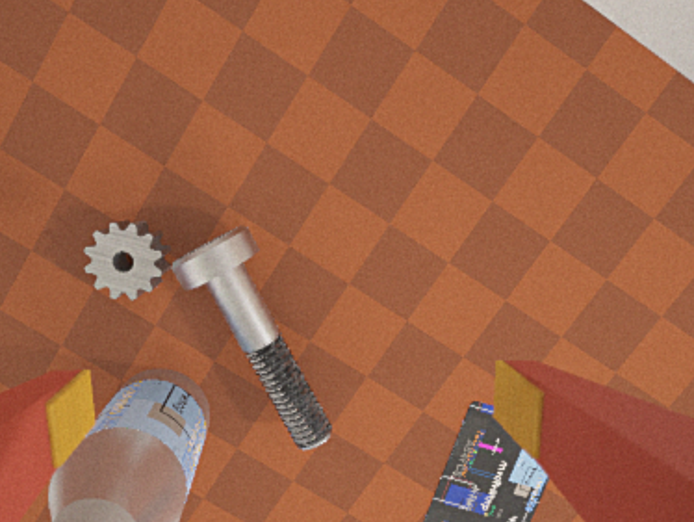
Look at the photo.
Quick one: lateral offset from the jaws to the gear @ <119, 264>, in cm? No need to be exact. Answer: Probably 8 cm left.
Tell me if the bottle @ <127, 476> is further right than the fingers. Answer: no
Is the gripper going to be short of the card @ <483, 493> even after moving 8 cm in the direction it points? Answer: yes
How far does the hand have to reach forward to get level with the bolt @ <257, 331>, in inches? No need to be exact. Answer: 4 in along the approach axis.
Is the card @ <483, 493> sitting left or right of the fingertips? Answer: Right.
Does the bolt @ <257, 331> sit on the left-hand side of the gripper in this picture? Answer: yes
